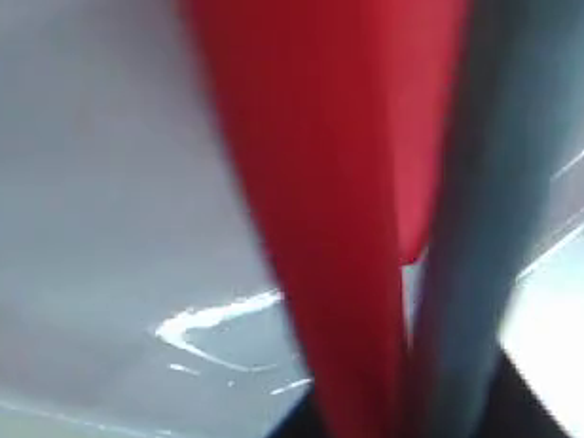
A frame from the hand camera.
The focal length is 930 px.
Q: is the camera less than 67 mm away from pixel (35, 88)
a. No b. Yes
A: a
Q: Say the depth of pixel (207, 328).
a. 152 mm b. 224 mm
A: b
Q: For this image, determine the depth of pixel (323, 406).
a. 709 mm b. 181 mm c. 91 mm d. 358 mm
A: c
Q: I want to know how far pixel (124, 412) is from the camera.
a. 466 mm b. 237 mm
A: b
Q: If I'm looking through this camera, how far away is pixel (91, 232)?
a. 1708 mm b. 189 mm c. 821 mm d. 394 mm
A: b
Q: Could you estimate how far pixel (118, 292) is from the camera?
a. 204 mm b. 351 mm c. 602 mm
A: a
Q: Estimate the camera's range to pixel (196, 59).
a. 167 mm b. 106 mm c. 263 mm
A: a
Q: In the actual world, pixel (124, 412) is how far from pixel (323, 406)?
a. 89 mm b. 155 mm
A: b
